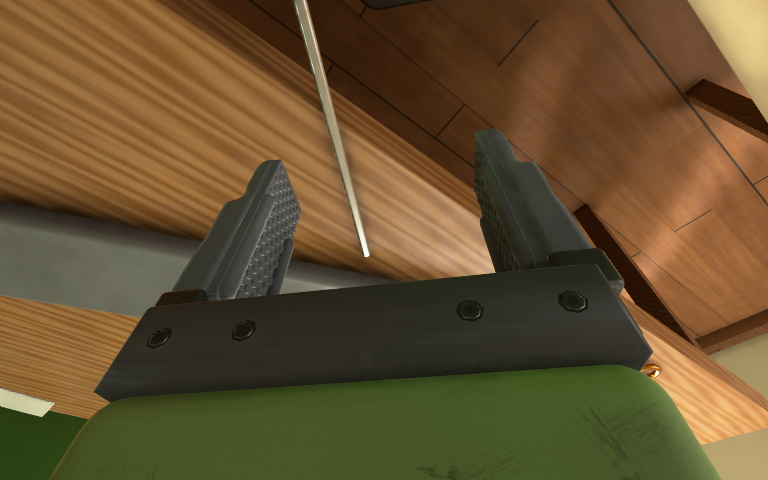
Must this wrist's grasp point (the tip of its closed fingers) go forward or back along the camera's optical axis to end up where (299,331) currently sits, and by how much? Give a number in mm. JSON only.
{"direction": "back", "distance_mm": 87}

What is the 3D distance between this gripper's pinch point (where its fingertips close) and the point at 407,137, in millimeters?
973

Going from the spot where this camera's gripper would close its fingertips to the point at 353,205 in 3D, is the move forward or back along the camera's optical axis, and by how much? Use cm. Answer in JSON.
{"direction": "forward", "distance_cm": 18.4}

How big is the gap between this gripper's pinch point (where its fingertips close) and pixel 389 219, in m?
0.206

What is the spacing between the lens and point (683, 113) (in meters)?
1.020

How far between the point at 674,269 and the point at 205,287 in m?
1.881

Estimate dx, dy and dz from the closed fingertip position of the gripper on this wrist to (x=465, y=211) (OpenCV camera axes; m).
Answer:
(0.085, 0.000, 0.198)

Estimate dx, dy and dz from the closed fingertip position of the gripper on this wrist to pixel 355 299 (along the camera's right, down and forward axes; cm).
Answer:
(-0.4, 4.1, -8.3)

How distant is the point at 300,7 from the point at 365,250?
0.737ft

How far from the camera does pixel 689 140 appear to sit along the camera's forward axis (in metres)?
1.076

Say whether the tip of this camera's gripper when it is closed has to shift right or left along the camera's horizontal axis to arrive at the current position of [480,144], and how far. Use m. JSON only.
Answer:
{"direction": "right", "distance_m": 0.038}

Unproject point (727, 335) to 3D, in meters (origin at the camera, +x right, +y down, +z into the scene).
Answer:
(1.713, 0.476, 1.702)

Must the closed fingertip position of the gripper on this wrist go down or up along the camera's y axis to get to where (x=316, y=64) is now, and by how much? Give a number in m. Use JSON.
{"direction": "up", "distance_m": 0.100}

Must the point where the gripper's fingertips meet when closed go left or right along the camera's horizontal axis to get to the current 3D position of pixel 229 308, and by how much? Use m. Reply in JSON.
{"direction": "left", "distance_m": 0.031}

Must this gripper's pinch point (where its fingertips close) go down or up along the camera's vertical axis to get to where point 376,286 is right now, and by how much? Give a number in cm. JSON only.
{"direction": "down", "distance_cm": 3.9}

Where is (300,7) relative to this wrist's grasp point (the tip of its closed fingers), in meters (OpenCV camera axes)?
(-0.054, -0.126, 0.078)

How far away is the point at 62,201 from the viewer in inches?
13.52

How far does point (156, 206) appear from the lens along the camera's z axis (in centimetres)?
34.7

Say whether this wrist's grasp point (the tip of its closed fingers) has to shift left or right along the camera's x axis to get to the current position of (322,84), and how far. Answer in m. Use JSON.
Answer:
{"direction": "left", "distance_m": 0.045}
